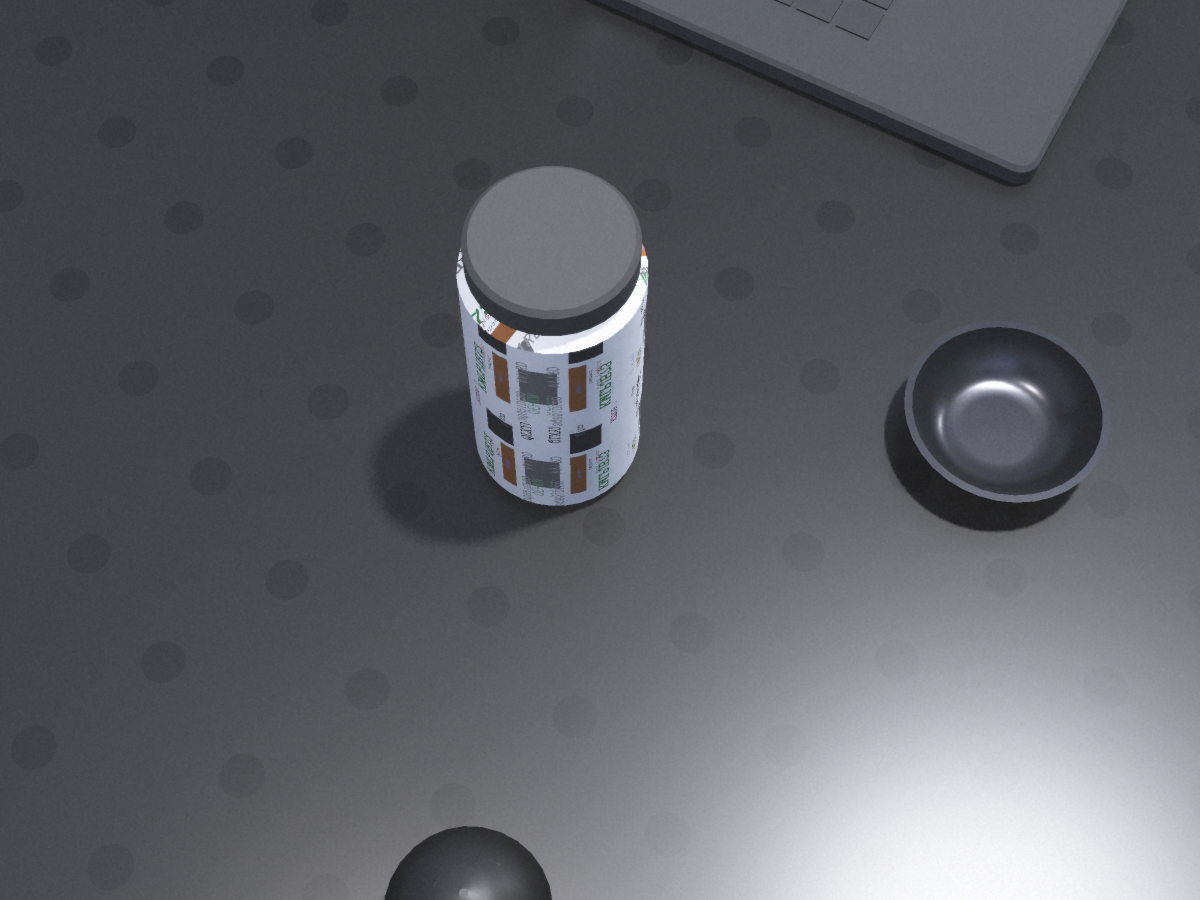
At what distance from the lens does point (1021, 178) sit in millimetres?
780

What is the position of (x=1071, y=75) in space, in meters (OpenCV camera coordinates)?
(0.203, -0.161, 0.796)

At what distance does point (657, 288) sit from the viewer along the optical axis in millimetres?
761

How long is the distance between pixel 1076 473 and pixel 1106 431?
2.2 cm

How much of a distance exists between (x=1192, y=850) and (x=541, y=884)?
0.771ft

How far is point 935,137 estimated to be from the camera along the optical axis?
78.4 cm

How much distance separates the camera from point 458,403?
736mm

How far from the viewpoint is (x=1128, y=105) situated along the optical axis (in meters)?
0.804

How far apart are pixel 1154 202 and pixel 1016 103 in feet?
0.235

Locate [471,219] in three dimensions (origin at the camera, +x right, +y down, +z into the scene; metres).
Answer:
(-0.042, -0.075, 0.603)

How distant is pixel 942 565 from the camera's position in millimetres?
707

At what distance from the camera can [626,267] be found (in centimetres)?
59.5

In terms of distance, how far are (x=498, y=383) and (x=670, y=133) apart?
0.207 metres

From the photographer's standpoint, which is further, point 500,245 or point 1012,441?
point 1012,441

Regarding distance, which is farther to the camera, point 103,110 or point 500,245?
point 103,110

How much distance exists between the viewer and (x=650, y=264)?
76.6 centimetres

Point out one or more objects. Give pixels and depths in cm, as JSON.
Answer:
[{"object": "bowl", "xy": [1007, 411], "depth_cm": 73.2}]
